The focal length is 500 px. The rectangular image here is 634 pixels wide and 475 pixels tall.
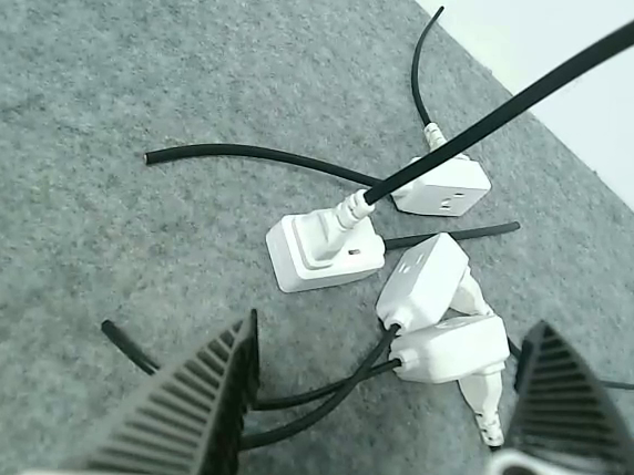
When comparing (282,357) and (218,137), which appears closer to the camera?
(282,357)

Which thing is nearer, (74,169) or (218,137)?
(74,169)

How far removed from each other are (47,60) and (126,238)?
85 millimetres

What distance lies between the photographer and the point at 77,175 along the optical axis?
0.631ft

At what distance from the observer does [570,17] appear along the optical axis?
361mm

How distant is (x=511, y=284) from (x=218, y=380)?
246 millimetres

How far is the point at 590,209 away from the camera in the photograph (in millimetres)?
389

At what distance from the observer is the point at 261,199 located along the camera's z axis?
232mm

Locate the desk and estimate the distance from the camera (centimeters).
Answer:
[72,138], 19.8 centimeters

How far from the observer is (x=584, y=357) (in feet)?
1.005

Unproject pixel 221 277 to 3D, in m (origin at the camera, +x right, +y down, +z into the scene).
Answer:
(-0.039, 0.016, 0.204)

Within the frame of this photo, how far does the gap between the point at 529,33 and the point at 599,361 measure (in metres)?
0.240

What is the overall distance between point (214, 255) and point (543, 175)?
0.275 metres

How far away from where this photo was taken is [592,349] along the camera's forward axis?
0.314m

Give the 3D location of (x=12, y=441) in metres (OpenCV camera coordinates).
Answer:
(-0.091, 0.061, 0.149)

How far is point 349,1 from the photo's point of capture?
0.342 meters

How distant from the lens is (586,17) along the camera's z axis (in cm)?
35.7

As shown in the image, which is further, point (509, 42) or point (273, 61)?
point (509, 42)
